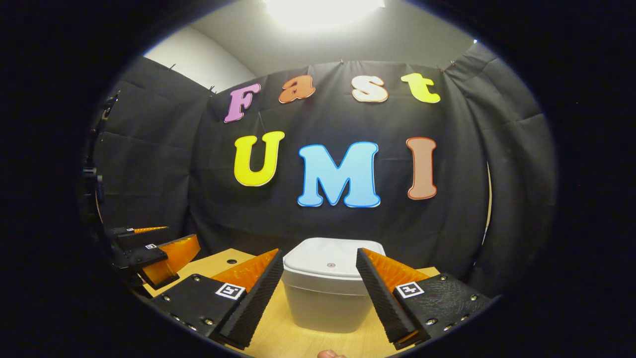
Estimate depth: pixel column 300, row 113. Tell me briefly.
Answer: The depth is 73.0 centimeters.
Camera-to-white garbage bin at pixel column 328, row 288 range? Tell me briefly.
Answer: 19.9 centimeters or so.
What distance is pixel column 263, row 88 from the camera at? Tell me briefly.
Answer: 83.3 centimeters.
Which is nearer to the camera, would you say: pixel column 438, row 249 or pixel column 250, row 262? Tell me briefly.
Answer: Pretty sure it's pixel column 250, row 262.
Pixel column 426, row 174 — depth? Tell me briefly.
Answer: 55.9 centimeters from the camera.
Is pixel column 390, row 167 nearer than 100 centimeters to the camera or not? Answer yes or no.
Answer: Yes.
